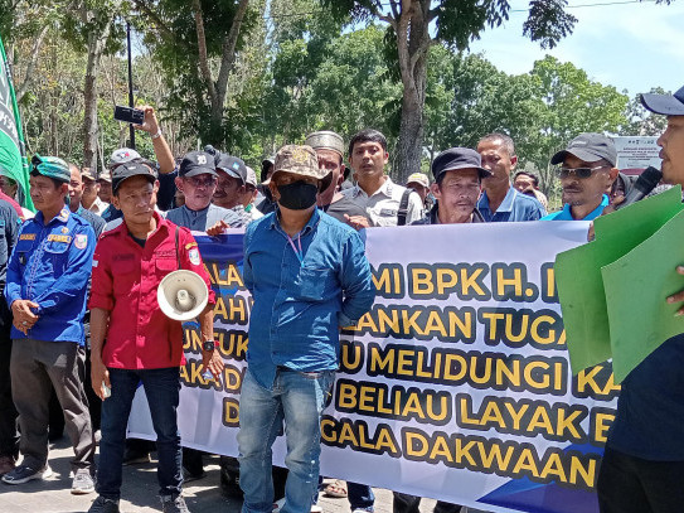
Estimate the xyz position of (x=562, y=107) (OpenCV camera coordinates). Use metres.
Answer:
(17.35, -11.70, 63.93)

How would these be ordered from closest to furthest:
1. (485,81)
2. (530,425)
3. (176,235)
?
(530,425)
(176,235)
(485,81)

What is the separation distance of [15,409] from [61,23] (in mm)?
17822

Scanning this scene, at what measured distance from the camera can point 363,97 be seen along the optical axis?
4150 centimetres

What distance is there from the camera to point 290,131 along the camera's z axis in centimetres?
4221

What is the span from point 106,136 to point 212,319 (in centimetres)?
5303

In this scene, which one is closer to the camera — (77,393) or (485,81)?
(77,393)

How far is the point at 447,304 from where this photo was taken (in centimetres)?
437

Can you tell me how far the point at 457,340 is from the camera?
14.2 feet

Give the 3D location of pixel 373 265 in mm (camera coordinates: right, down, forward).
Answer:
(182, 51, 4671)

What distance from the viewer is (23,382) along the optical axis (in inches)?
221

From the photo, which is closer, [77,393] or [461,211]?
[461,211]

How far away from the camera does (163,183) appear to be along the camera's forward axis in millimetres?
6590

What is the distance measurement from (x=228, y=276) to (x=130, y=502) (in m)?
1.61

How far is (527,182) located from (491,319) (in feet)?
19.8

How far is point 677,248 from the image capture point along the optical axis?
6.91ft

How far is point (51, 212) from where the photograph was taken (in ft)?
18.6

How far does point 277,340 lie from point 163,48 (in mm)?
16222

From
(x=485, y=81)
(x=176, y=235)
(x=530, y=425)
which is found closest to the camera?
(x=530, y=425)

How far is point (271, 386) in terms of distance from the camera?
4337mm

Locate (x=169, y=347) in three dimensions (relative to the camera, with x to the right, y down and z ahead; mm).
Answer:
(-1023, 538, 4766)

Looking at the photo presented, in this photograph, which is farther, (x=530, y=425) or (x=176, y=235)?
(x=176, y=235)

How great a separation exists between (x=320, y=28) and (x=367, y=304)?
38255mm
